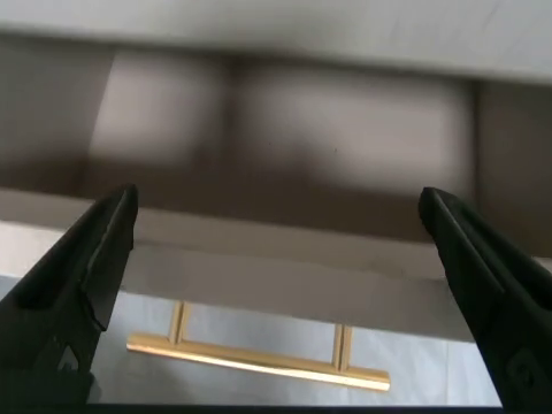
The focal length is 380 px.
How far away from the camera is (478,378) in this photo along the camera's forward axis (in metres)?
0.600

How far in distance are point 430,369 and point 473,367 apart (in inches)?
2.57

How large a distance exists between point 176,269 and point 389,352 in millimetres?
550

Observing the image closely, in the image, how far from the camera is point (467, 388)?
1.946 feet

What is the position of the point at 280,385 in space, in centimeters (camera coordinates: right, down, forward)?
(0.5, 29.3, 62.0)

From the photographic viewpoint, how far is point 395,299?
0.148m

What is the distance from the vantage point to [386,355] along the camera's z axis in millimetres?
609

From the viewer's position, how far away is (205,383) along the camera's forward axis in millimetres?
599

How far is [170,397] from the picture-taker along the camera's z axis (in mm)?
611

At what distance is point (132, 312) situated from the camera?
0.648m

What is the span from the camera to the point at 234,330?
2.038 ft

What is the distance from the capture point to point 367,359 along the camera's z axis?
0.617 m

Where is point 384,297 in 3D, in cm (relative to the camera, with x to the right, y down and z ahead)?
(4.1, 3.5, 14.8)

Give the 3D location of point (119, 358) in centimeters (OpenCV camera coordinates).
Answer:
(-26.1, 25.1, 60.8)
